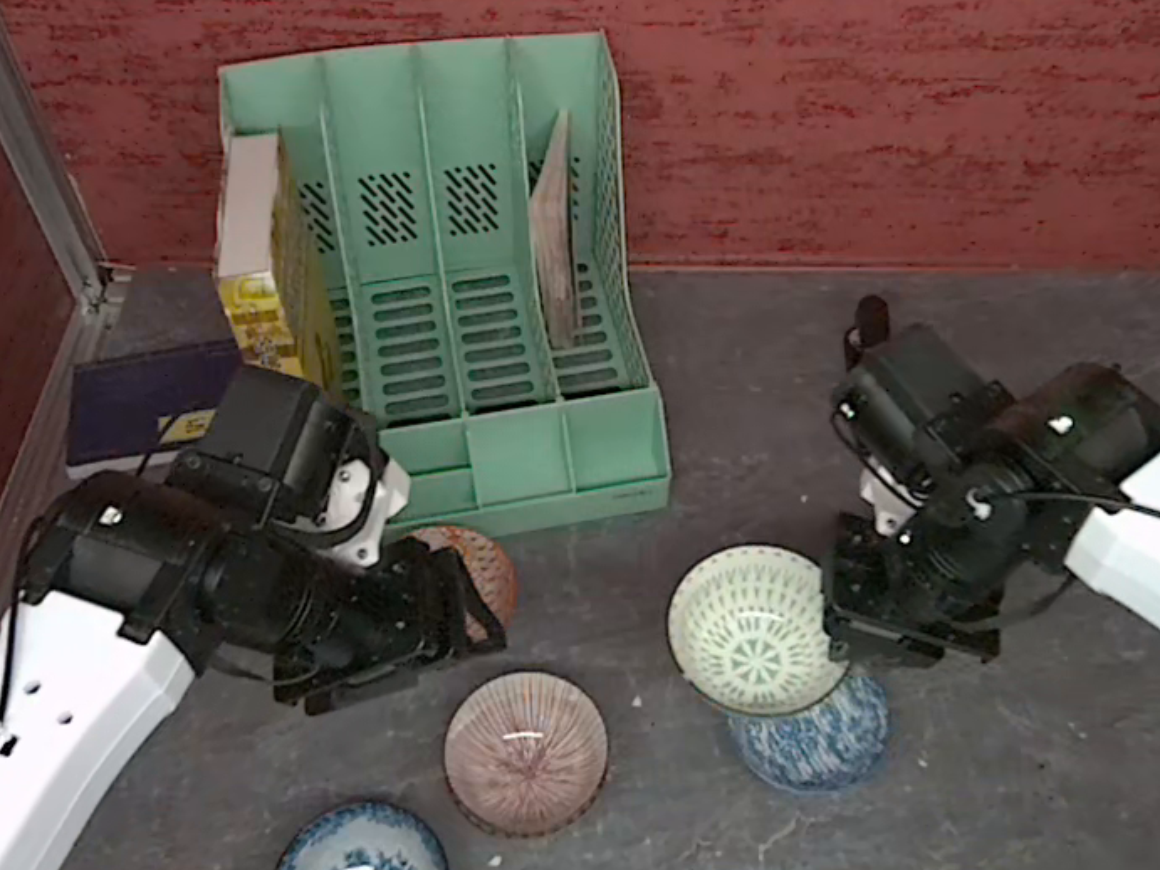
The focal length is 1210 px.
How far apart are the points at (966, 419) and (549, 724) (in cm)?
43.5
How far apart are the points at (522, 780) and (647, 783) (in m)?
0.10
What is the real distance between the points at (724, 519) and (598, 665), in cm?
17.6
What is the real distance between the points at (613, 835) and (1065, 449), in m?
0.50
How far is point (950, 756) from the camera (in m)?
0.92
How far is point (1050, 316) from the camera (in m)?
1.21
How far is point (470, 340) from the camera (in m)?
1.17
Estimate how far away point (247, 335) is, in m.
0.89
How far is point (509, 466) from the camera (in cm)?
101.8
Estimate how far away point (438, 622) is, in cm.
64.1
